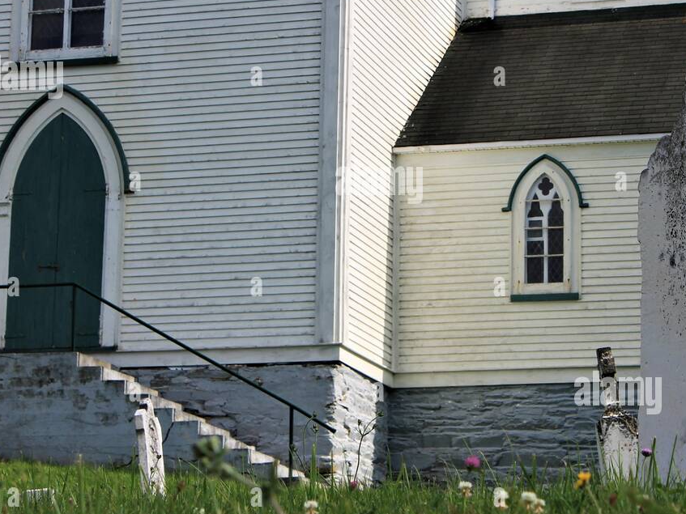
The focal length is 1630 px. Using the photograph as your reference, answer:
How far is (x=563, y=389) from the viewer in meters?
20.8

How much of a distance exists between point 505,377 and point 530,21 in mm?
6445

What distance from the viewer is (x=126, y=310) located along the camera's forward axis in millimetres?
19785

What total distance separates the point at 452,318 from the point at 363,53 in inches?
144

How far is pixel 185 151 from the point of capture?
65.6 feet

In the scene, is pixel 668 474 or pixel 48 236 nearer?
pixel 668 474

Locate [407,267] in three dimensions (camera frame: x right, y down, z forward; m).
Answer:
(0.86, 0.14, 21.59)

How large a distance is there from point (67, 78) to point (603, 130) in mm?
6906

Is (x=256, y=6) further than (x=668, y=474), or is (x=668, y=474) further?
(x=256, y=6)

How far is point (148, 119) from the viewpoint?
20228 millimetres

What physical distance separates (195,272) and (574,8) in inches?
341

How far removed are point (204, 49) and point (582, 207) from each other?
5.27 meters

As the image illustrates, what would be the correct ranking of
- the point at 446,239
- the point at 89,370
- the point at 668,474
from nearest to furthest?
the point at 668,474 < the point at 89,370 < the point at 446,239

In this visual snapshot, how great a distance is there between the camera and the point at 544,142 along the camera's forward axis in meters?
21.3

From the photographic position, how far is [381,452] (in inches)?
826

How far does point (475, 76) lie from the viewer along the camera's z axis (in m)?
23.3

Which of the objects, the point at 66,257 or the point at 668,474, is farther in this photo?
the point at 66,257

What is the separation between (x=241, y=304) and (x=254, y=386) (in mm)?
1443

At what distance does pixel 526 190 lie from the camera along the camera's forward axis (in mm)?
21391

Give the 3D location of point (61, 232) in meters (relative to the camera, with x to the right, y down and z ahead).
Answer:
(-3.48, -0.30, 20.33)

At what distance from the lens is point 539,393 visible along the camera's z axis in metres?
20.9

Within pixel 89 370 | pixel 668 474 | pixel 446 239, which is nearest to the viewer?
pixel 668 474

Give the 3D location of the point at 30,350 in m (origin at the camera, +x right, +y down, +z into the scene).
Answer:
(-3.81, 1.14, 20.01)
